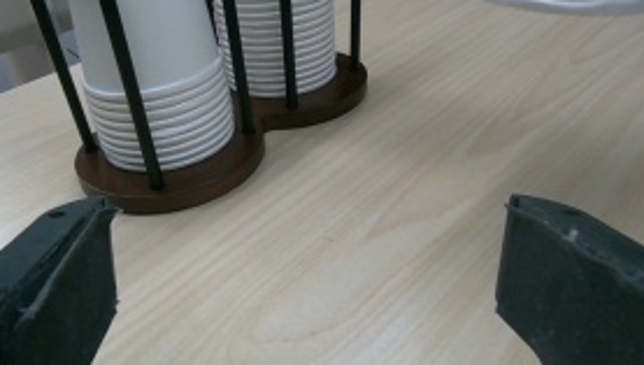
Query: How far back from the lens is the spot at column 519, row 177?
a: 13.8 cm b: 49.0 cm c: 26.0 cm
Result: c
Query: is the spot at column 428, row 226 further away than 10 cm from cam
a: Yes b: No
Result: a
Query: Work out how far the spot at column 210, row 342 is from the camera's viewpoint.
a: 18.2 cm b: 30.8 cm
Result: a
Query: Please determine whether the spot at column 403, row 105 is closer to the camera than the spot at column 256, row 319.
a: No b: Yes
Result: a
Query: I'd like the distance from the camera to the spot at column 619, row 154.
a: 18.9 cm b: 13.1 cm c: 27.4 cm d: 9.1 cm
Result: c
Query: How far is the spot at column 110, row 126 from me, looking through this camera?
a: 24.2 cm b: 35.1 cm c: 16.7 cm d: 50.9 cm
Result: a
